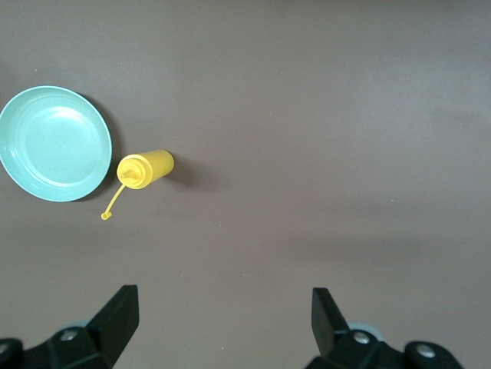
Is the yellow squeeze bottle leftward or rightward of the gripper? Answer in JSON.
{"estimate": "left"}
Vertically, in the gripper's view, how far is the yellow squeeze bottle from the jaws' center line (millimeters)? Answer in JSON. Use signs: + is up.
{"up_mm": 54}
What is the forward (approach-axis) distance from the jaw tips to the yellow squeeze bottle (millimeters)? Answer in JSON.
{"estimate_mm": 246}
